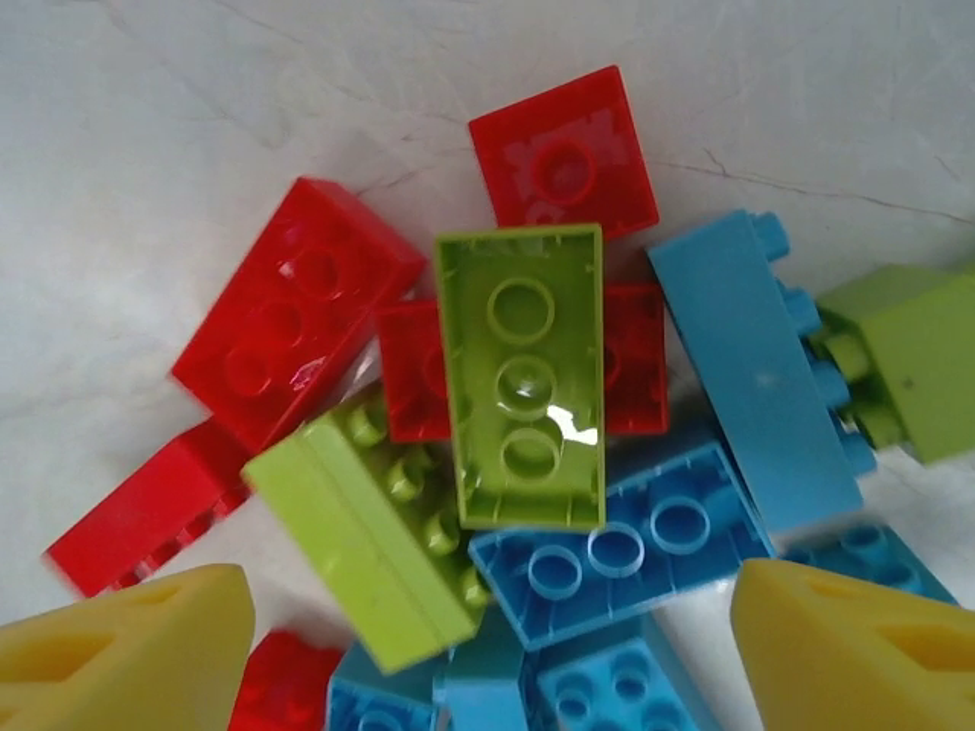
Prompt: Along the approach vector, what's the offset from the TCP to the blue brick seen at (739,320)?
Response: about 38 mm

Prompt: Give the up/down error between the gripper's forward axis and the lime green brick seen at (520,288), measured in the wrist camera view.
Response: 34 mm up

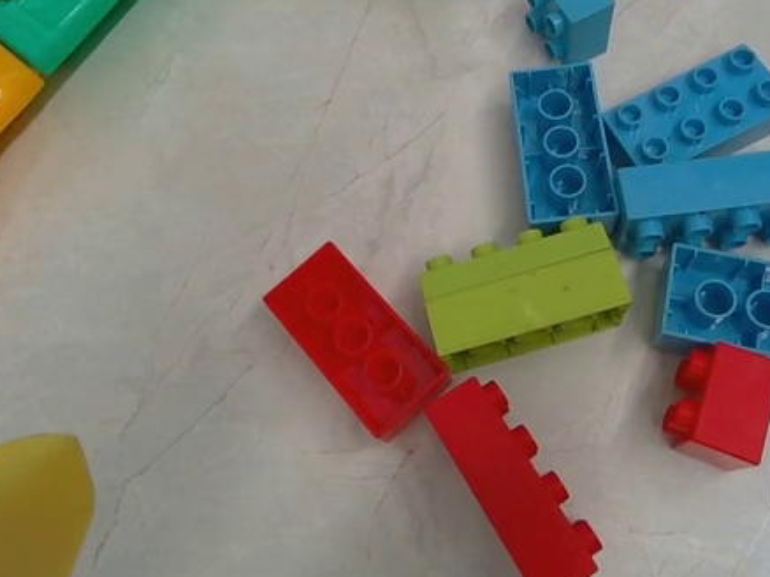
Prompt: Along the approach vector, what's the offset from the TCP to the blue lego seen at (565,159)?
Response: about 164 mm

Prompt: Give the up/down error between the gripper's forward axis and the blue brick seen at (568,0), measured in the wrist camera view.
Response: 28 mm up

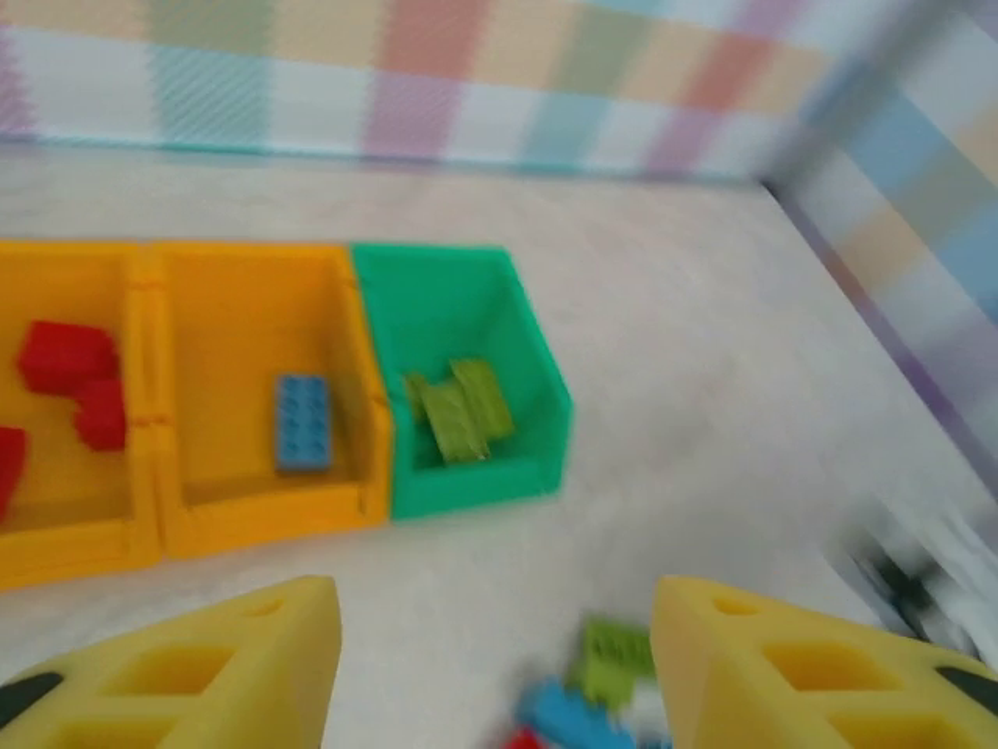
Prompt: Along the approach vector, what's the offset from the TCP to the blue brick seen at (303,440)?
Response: about 260 mm

